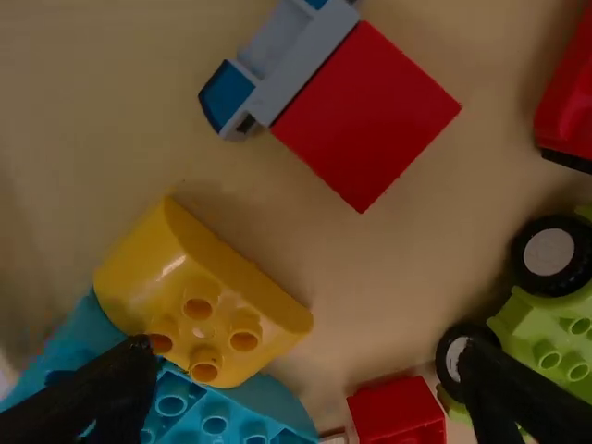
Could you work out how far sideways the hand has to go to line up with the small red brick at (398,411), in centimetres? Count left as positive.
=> -3.6
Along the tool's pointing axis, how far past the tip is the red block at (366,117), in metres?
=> 0.016
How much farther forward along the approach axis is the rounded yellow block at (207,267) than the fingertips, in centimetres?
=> 1.4
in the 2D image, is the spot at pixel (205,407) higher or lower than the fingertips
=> lower
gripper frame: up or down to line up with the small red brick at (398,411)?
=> down
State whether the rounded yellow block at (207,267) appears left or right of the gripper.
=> left
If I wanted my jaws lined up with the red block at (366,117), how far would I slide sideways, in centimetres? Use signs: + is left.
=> -1.4
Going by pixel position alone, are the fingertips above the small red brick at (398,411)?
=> yes
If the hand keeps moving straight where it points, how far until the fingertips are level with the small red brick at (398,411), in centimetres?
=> 2.4
